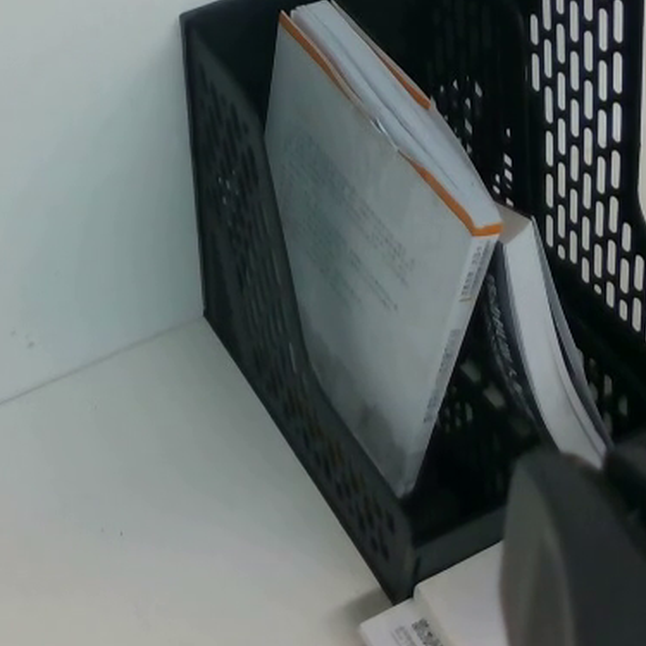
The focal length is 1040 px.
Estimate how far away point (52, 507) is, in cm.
68.9
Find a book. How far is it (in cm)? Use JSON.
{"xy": [386, 211], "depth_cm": 53.7}
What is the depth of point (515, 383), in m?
0.55
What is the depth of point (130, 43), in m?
0.59
